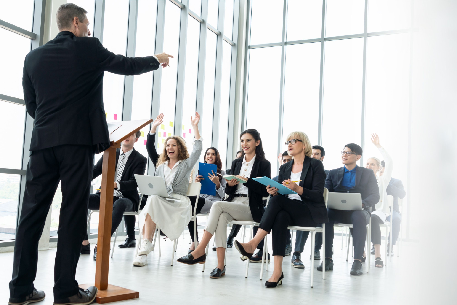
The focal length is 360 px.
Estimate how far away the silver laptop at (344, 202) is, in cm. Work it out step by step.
Edge pixels: (327, 200), (361, 202)
Actual span ≈ 32.2 cm
Span in pixels = √((361 − 327)² + (202 − 200)²) = 34 px
Distance from the camera = focal length × actual span ÷ span in pixels = 360 × 32.2 ÷ 34 = 340.9 cm
